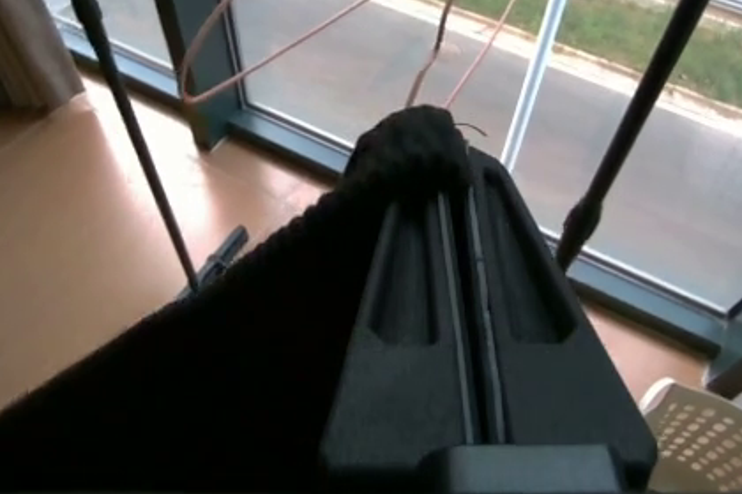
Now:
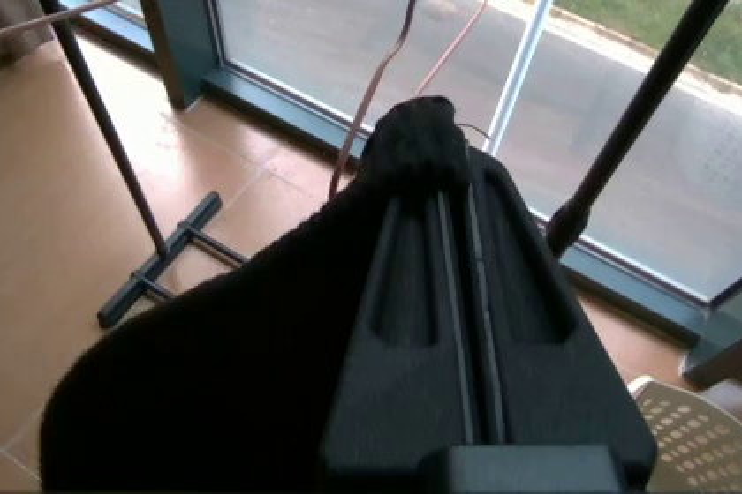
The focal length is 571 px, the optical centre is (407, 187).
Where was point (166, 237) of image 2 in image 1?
[198, 269]
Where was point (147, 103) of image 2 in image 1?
[174, 146]
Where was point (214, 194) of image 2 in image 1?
[241, 228]
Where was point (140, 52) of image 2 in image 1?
[167, 99]
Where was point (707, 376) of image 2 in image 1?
[730, 386]
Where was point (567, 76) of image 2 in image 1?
[573, 102]
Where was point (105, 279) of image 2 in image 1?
[140, 309]
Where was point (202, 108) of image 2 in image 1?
[226, 148]
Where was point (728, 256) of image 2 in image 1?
[740, 268]
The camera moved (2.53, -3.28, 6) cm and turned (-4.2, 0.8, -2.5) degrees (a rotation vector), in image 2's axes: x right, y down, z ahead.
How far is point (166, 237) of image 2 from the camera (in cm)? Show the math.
Match in image 1: (198, 269)
Lens distortion: small
Corrected for the turn = (198, 269) rotated by (4.2, -0.8, 2.5) degrees = (188, 218)
Parallax in x = 188 - 166 = 22 px
Pixels from centre = 188 - 407 = -219 px
Depth = (focal length * move right - pixels from centre * move ahead) / parallax = (571 * 2.53 - (-219) * 6) / 22 = (1444.63 - (-1314)) / 22 = 2758.63 / 22 = 125.4 cm
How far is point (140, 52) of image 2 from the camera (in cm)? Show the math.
Match in image 1: (167, 99)
Lens distortion: small
Corrected for the turn = (167, 99) rotated by (4.2, -0.8, 2.5) degrees = (159, 44)
Parallax in x = 159 - 140 = 19 px
Pixels from centre = 159 - 407 = -248 px
Depth = (focal length * move right - pixels from centre * move ahead) / parallax = (571 * 2.53 - (-248) * 6) / 19 = (1444.63 - (-1488)) / 19 = 2932.63 / 19 = 154.3 cm
